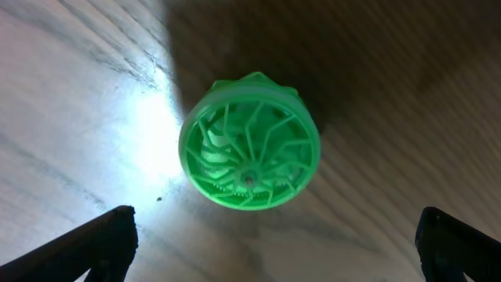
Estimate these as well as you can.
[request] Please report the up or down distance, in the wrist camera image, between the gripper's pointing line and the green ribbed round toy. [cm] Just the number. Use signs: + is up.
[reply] +2.1
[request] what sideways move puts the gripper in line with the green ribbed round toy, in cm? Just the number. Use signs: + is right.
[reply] -0.6
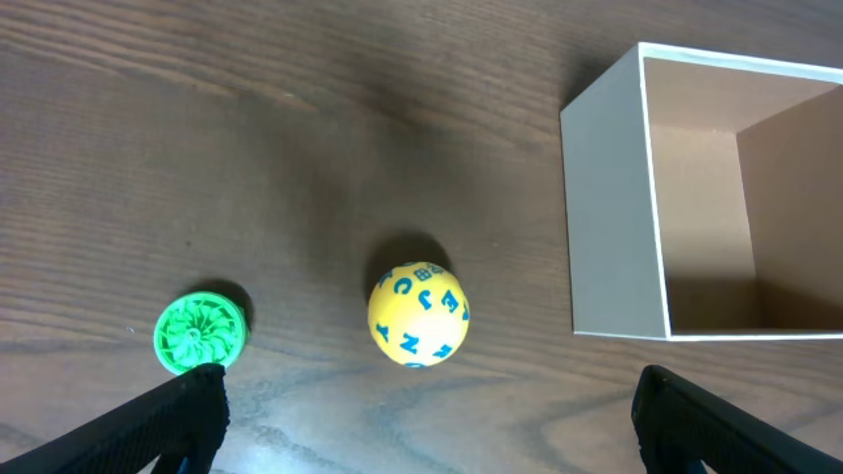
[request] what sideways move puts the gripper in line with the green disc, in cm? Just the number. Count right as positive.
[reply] -13.4
